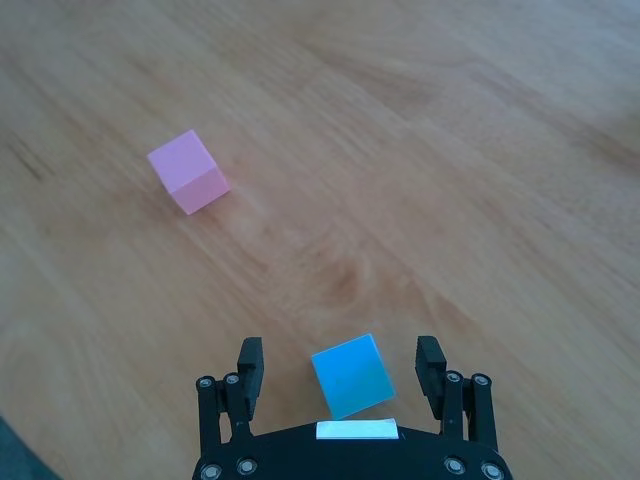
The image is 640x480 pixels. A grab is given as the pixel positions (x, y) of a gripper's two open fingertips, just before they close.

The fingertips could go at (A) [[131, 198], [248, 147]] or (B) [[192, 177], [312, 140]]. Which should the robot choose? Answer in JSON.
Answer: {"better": "A", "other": "finger_hits_object"}

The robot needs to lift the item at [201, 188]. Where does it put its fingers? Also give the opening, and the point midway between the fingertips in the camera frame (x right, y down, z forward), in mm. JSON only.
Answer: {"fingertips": [[157, 203], [232, 158]], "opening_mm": 53, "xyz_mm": [-74, -39, 240]}

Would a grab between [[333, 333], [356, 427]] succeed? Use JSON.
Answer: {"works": true}

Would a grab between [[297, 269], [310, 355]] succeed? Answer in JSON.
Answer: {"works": false, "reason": "finger_hits_object"}

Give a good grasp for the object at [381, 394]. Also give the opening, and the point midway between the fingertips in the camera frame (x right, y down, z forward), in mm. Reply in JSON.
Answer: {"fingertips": [[302, 395], [398, 356]], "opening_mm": 53, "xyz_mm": [18, 67, 199]}

